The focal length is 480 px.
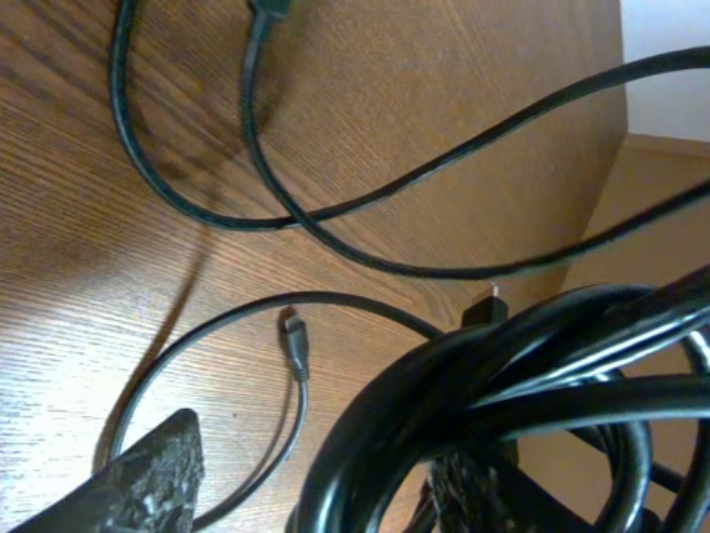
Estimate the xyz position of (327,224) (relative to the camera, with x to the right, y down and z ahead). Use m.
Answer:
(-0.017, -0.025, 0.284)

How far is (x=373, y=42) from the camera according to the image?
0.267 meters

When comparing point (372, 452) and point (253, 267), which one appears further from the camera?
point (253, 267)

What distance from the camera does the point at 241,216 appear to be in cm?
23.1

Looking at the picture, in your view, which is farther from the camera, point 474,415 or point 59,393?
point 59,393

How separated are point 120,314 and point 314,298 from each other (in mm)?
114

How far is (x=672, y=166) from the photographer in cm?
77.0

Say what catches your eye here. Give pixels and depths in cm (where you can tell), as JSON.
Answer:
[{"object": "cables", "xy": [503, 378]}, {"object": "small metal-tipped plug", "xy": [292, 329], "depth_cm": 28.2}]

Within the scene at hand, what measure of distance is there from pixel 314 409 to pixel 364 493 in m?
0.260

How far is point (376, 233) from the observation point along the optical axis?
32.8cm

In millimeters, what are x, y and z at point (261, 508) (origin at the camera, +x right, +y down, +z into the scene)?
(-64, 165, 323)

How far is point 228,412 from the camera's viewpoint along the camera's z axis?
26.7cm

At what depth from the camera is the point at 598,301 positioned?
0.276 ft

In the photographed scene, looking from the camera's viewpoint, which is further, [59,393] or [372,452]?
[59,393]

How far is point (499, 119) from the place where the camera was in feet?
1.388

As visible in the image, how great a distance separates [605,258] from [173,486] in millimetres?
815

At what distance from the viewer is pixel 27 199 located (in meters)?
0.155

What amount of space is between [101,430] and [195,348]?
5.4 centimetres
